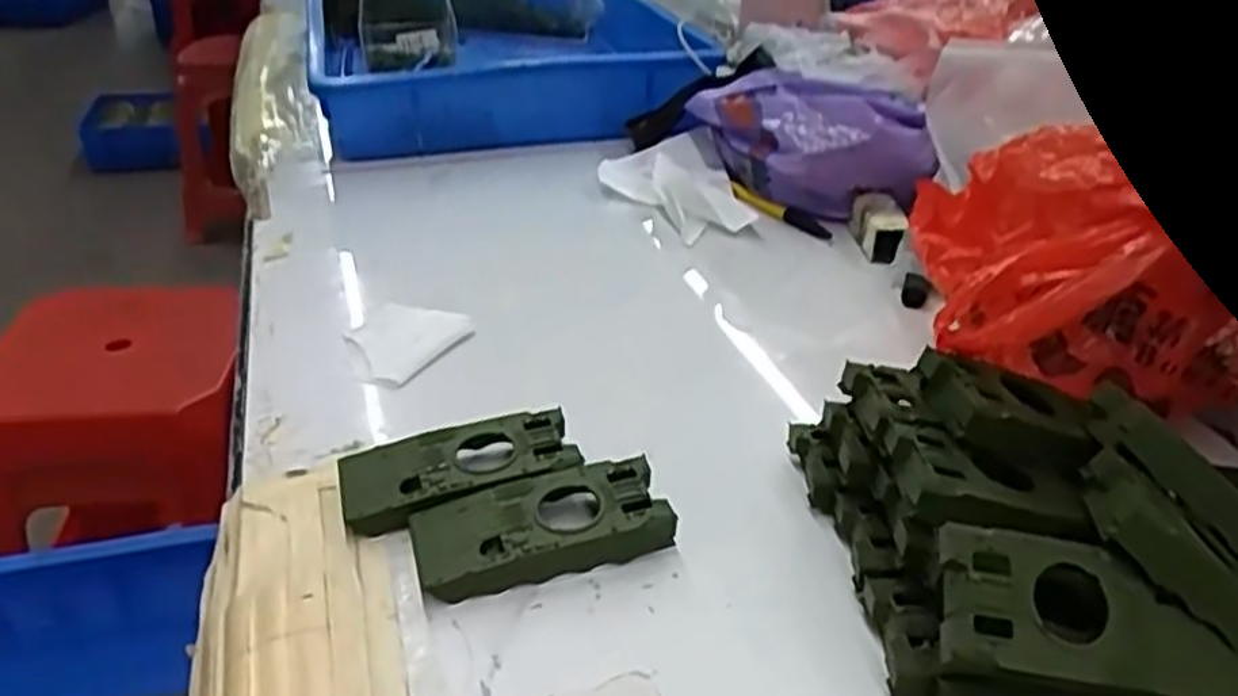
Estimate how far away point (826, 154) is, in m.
0.653
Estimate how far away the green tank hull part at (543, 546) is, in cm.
38.9
